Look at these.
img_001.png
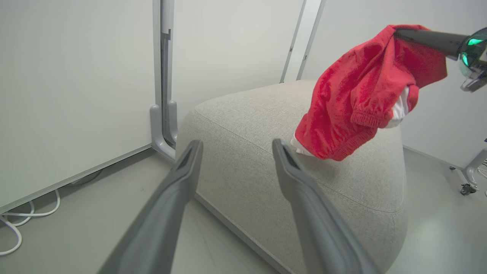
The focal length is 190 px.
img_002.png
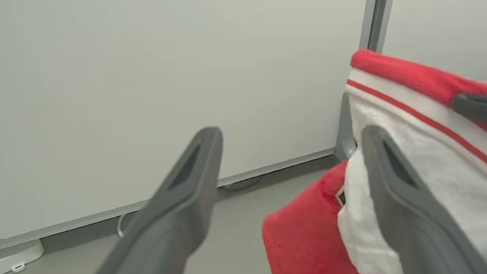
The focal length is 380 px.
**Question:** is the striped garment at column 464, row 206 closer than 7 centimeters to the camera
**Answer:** No

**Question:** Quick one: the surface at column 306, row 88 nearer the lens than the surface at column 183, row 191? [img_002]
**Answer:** No

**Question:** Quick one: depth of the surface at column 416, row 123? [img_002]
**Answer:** 18.6 centimeters

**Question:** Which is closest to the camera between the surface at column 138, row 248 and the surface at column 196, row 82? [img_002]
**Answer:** The surface at column 138, row 248

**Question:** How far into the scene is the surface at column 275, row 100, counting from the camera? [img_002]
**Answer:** 77.8 centimeters

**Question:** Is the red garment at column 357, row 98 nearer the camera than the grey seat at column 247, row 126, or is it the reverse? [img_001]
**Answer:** The red garment

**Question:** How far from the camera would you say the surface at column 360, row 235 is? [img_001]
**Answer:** 28.9 centimeters

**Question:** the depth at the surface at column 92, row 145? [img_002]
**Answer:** 68.1 centimeters

